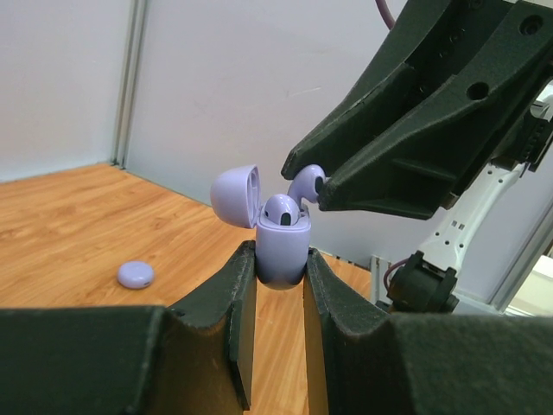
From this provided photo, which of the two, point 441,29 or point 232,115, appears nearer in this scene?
point 441,29

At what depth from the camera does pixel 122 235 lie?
584mm

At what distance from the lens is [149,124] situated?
890 mm

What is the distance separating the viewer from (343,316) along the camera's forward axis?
0.241 feet

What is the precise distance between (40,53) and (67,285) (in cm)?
46.9

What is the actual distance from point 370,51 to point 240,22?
299 mm

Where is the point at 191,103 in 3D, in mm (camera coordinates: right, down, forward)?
(-227, -269, 845)

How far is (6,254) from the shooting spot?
1.500 ft

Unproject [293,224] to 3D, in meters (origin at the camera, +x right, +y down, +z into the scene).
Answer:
(0.004, 0.005, 0.121)

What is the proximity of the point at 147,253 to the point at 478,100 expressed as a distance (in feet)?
1.748

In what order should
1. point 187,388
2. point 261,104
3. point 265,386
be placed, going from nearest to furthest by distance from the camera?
point 187,388
point 265,386
point 261,104

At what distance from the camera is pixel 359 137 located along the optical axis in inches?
6.40

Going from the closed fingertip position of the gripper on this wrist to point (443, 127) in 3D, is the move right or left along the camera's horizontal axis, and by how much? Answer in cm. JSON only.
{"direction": "right", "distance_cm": 6.8}

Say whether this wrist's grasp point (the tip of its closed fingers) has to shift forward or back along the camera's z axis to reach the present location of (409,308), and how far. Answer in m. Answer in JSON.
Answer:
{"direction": "forward", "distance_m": 0.325}

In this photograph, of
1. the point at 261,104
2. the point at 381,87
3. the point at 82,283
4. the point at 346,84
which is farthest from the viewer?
the point at 261,104

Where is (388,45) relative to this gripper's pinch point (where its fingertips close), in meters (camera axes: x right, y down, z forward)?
(0.052, -0.098, 0.012)

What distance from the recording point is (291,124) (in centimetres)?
79.5

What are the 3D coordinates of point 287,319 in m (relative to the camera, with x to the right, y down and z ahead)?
(0.008, 0.166, 0.514)

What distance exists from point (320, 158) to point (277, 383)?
0.338 metres

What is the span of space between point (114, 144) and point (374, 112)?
0.914 m

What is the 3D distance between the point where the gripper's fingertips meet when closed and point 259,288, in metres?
0.432

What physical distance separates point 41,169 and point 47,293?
423 millimetres

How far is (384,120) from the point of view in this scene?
170mm

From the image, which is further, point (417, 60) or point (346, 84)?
point (346, 84)

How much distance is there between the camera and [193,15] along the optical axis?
0.783m

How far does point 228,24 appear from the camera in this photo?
768 mm

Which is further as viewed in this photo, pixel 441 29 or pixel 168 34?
pixel 168 34
